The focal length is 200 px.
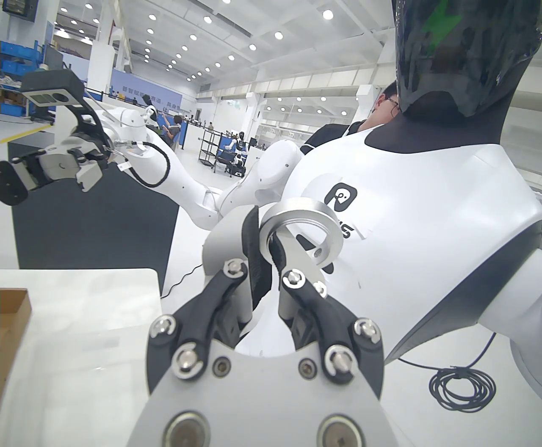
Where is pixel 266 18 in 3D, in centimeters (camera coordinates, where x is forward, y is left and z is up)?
(509.2, -5.4, 556.6)

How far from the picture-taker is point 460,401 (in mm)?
340

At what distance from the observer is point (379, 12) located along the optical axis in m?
3.832

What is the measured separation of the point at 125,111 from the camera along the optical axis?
36.9 cm

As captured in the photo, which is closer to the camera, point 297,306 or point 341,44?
point 297,306

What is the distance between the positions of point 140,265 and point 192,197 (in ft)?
3.201

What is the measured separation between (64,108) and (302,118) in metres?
7.313

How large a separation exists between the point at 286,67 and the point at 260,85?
42.98 inches

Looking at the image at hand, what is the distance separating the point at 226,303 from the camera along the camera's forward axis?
0.082 m

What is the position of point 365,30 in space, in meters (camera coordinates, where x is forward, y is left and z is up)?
(4.368, -2.351, 4.577)

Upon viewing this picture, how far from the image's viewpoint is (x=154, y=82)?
6868mm

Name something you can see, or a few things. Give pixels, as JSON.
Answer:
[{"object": "machined ring", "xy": [302, 235]}]

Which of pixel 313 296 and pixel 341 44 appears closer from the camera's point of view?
pixel 313 296

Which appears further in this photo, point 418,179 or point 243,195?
point 243,195

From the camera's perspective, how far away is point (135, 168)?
372 millimetres

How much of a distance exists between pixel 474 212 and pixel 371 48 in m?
6.992

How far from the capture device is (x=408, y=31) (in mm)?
213

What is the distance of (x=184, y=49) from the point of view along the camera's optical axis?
6.558 meters
